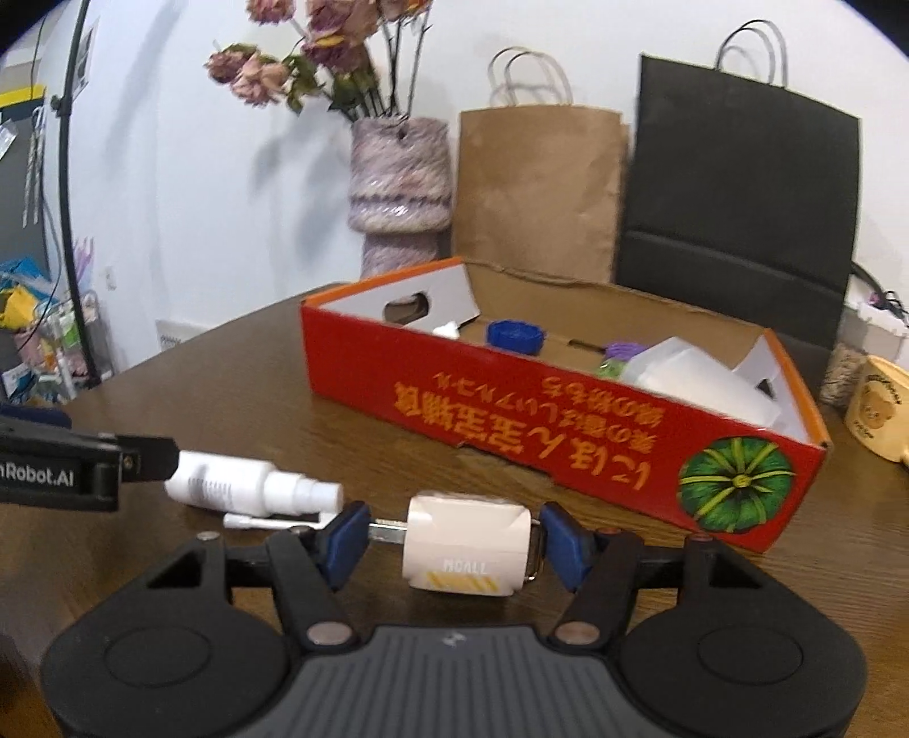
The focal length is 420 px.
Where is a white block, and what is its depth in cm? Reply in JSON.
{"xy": [467, 545], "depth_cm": 12.4}
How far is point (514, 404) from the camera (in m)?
0.219
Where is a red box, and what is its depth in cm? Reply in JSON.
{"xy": [511, 409], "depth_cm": 22.1}
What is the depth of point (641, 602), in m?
0.154
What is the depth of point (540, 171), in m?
0.420
